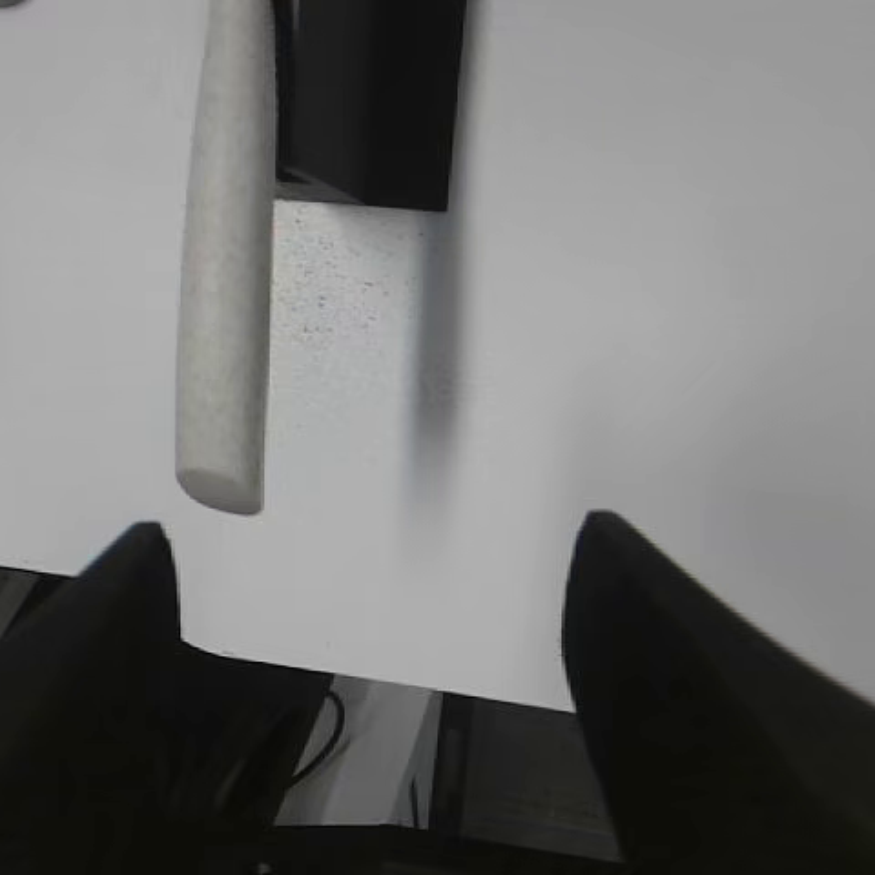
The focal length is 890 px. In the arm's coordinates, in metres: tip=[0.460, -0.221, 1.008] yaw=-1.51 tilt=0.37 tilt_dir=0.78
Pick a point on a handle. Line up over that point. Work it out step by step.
Handle: at (223, 336)
Going straight down, the gripper lands at: (513, 385)
Gap right in the image: about -0.052 m
Gap up in the image: about 0.029 m
Image right, in the arm's axes = (cos(yaw), sin(yaw)) = (cos(-1.51), sin(-1.51)) = (0.061, -0.998)
Image up, in the arm's axes = (-sin(yaw), cos(yaw)) = (0.998, 0.061)
Move = gap right * image right + gap up * image up = -0.052 * (0.061, -0.998) + 0.029 * (0.998, 0.061) = (0.026, 0.054) m
Goal = tip + move = (0.460, -0.221) + (0.026, 0.054) = (0.486, -0.167) m
Distance to move = sqrt(0.026^2 + 0.054^2) = 0.060 m
Lined up already (within 0.02 m)? 0.060 >= 0.02, so no
